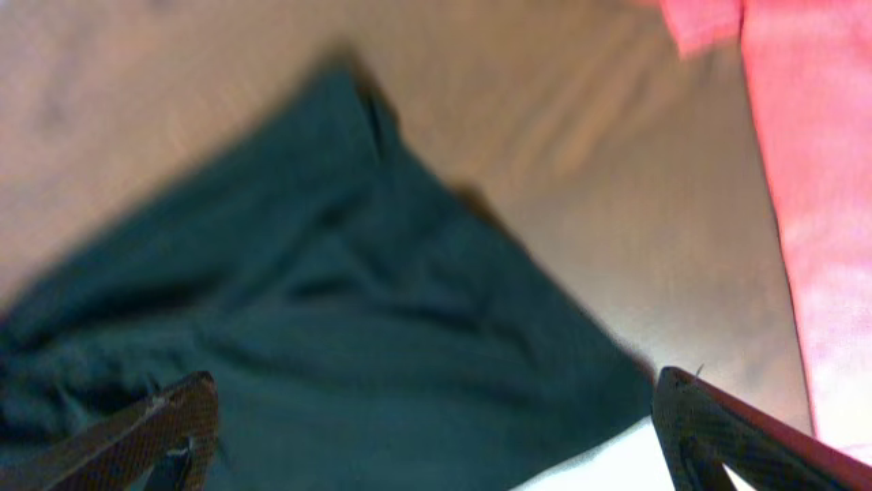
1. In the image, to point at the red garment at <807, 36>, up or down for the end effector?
up
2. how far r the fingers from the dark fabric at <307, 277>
25.0 centimeters
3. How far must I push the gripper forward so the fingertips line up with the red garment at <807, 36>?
19.4 centimeters
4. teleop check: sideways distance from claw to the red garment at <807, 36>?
20.3 centimeters to the right
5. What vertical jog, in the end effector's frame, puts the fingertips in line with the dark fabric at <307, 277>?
8.7 centimeters down
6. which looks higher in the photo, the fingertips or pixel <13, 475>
the fingertips
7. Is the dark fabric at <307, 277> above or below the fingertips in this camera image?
above
